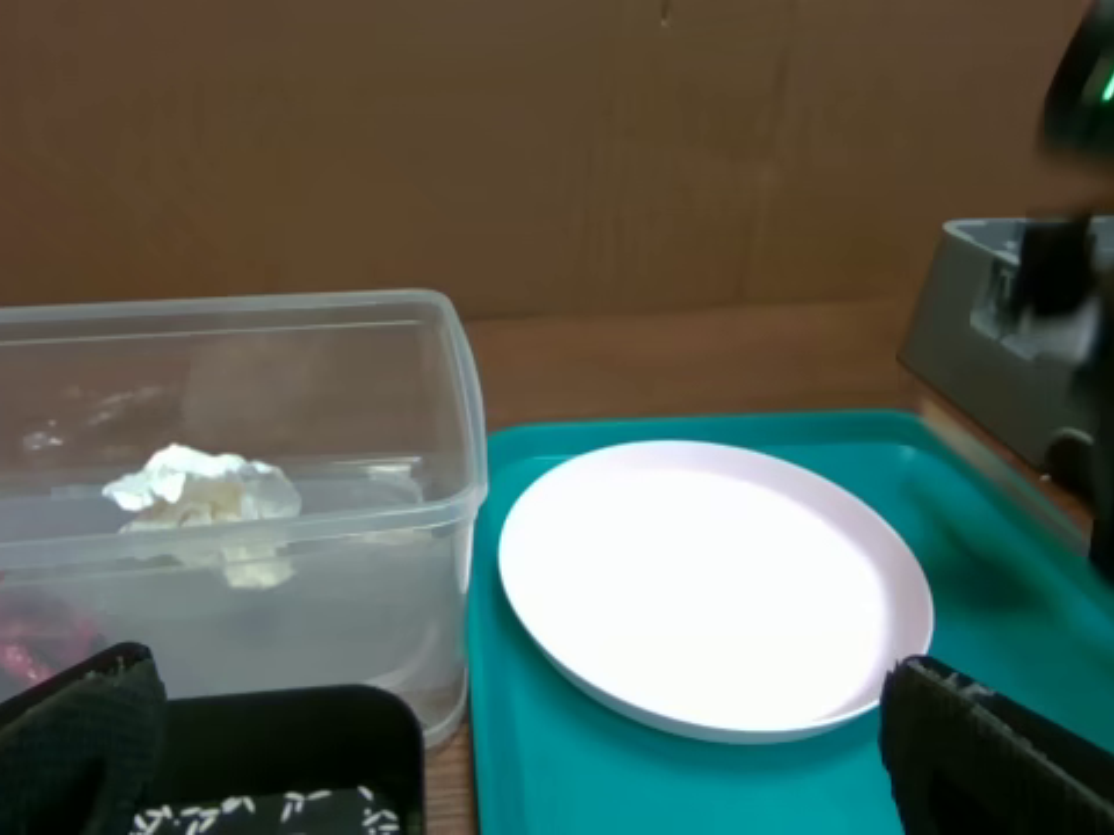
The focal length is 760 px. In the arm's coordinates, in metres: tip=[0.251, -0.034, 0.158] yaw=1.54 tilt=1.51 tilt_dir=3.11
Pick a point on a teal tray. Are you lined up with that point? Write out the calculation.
Teal tray: at (1047, 636)
Where the gripper would land if lowered straight down: below the picture
Gap right in the picture ≈ 0.233 m
Gap up in the picture ≈ 0.169 m
Picture right, in the arm's axes = (cos(yaw), sin(yaw)) = (cos(1.54), sin(1.54)) = (0.031, 1.000)
Picture up, in the arm's axes = (-sin(yaw), cos(yaw)) = (-1.000, 0.031)
Move = gap right × picture right + gap up × picture up = 0.233 × (0.031, 1.000) + 0.169 × (-1.000, 0.031) = (-0.162, 0.238) m
New position = tip + move = (0.251, -0.034) + (-0.162, 0.238) = (0.089, 0.204) m
Length of the move = √((-0.162)² + 0.238²) = 0.288 m
Lined up (within 0.02 m)? 0.288 ≥ 0.02, so no
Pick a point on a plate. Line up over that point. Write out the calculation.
Plate: at (718, 592)
Where the gripper would land if lowered straight down: below the picture
Gap right in the picture ≈ 0.091 m
Gap up in the picture ≈ 0.190 m
Picture right, in the arm's axes = (cos(yaw), sin(yaw)) = (cos(1.54), sin(1.54)) = (0.031, 1.000)
Picture up, in the arm's axes = (-sin(yaw), cos(yaw)) = (-1.000, 0.031)
Move = gap right × picture right + gap up × picture up = 0.091 × (0.031, 1.000) + 0.190 × (-1.000, 0.031) = (-0.187, 0.097) m
New position = tip + move = (0.251, -0.034) + (-0.187, 0.097) = (0.064, 0.063) m
Length of the move = √((-0.187)² + 0.097²) = 0.211 m
Lined up already (within 0.02 m)? 0.211 ≥ 0.02, so no
